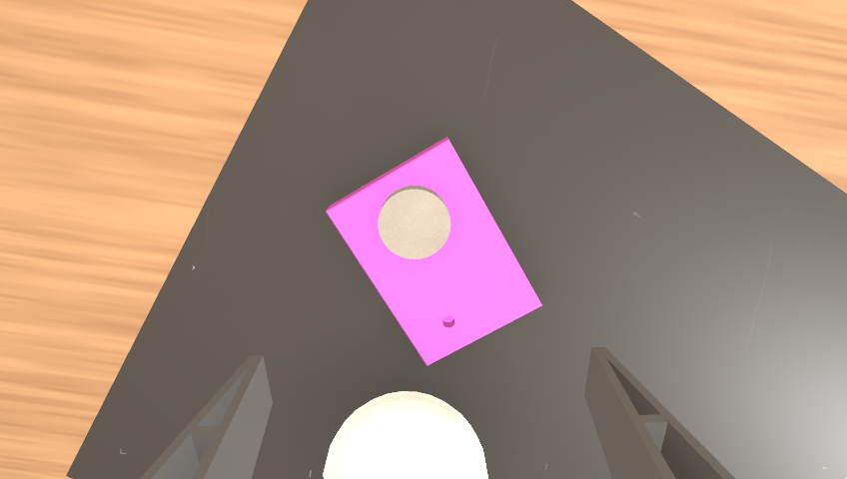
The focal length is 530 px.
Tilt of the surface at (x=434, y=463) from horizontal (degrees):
50 deg
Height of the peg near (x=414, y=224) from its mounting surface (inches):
0.3 in
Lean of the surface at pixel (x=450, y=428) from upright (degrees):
12 deg
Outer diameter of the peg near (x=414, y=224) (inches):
1.1 in
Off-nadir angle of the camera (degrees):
17 deg
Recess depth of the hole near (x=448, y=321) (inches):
0.2 in
